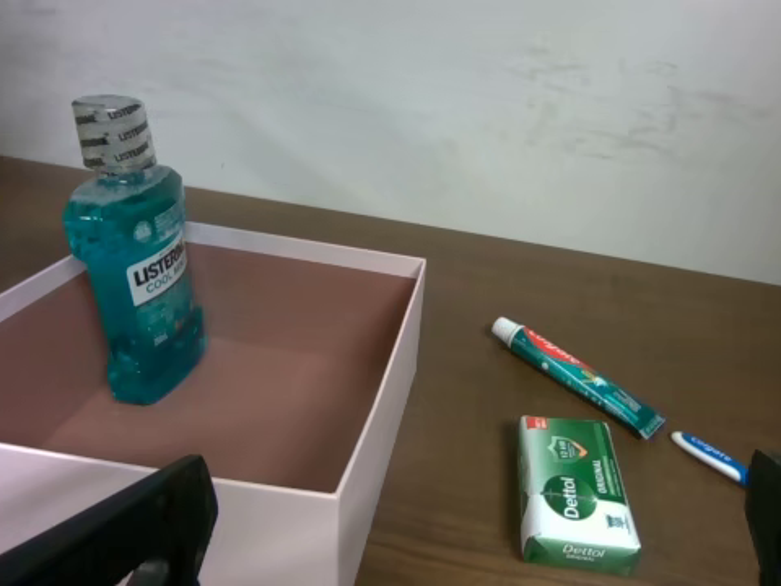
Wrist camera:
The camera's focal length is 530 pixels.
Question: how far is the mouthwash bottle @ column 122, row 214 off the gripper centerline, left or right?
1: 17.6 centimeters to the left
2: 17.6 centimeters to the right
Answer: 1

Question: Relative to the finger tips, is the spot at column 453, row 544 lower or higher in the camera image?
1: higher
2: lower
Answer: 2

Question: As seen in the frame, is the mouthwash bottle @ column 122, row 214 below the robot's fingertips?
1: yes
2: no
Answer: 2

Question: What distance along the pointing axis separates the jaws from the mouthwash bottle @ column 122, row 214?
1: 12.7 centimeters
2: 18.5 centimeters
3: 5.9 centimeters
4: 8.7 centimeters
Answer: 2

